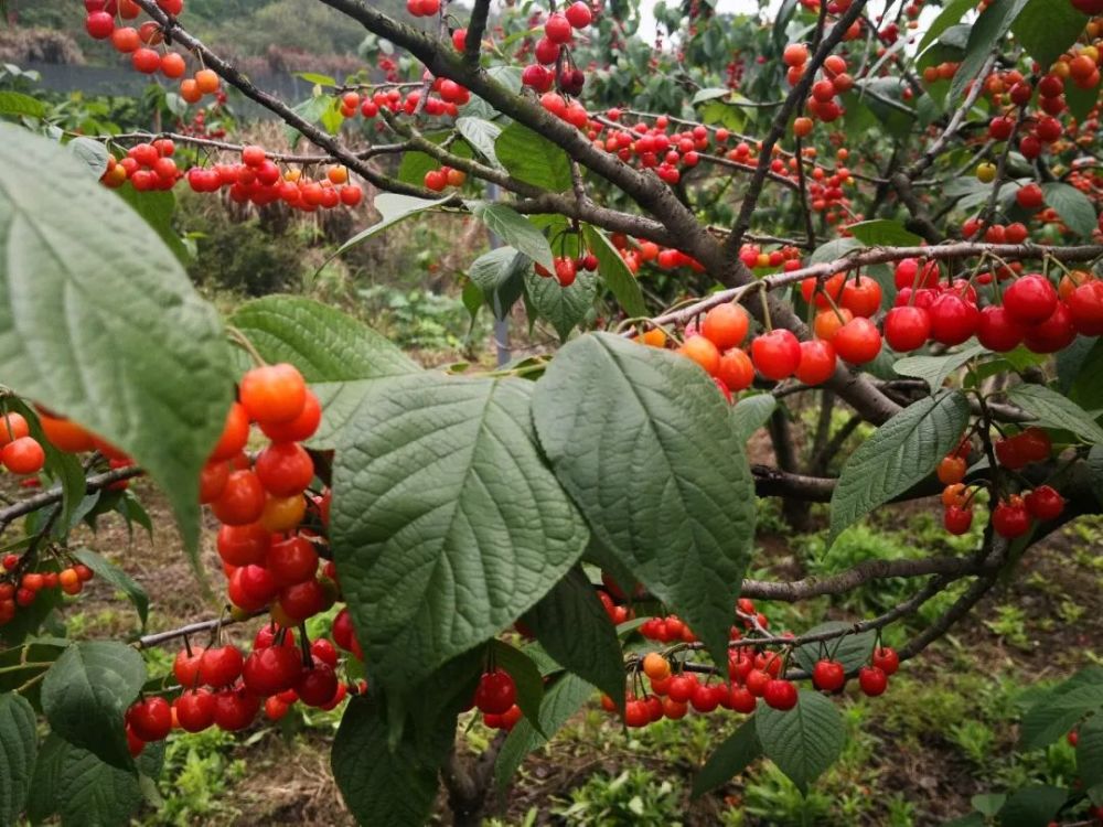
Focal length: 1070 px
Prompt: For the log: distance between the ripe red cherry seen at [274, 393] and the green leaf seen at [654, 472]?
(A) 8.8 cm
(B) 33.9 cm
(C) 17.3 cm
(D) 4.5 cm
Response: A

Prompt: I'd like the distance from the camera to the spot at [125, 247].
(A) 4.2 cm
(B) 18.8 cm
(C) 11.4 cm
(D) 6.9 cm
Response: B

Prompt: Quick one: depth of the spot at [432, 589]?
(A) 41.5 cm
(B) 24.1 cm
Response: B

Prompt: From the camera, how far is the ripe red cherry seen at [274, 393]?
(A) 14.1 cm
(B) 23.2 cm
Response: B

